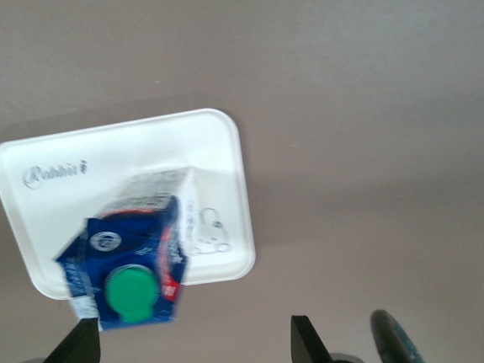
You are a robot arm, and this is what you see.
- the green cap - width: 3.4cm.
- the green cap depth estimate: 21.1cm.
